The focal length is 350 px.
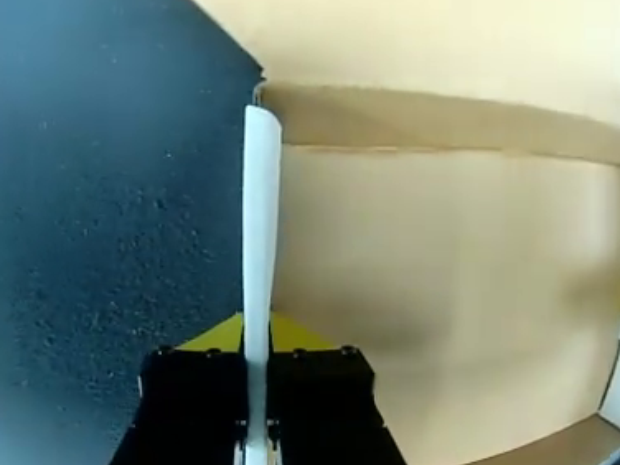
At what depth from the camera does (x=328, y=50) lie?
10.3cm

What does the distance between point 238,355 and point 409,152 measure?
81 millimetres

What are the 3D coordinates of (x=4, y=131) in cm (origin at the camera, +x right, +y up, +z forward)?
(-12.7, 4.0, 9.8)

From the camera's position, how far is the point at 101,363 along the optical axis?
10.9 cm

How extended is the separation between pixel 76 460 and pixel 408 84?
0.21 metres

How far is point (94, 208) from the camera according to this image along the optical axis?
0.10 metres

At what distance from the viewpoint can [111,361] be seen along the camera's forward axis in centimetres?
10.9

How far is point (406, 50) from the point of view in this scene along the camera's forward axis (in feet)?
0.34

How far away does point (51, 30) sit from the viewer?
0.318 feet

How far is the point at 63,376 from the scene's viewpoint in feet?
0.35

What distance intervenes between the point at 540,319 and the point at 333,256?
0.320 feet

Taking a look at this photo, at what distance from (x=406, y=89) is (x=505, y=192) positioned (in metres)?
0.05

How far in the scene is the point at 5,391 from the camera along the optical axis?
106 millimetres

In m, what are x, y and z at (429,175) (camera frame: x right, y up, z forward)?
(0.041, 0.018, 0.112)

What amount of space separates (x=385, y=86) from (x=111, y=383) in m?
0.15

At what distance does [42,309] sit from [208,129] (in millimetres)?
98

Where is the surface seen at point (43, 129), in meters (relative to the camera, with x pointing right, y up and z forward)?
(-0.102, 0.038, 0.100)

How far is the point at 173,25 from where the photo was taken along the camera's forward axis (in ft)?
0.34
